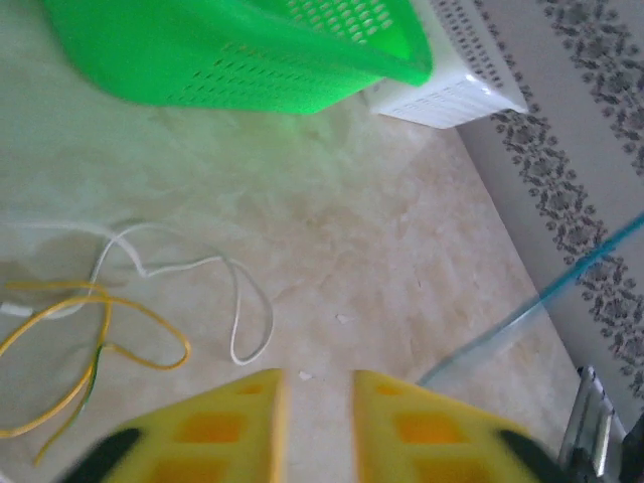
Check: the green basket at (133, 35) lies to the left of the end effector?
Yes.
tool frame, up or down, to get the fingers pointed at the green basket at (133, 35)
Go up.
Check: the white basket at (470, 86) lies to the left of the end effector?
No.
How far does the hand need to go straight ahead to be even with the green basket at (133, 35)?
About 0.107 meters, forward only.
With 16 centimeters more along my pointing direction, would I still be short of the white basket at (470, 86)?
Yes.
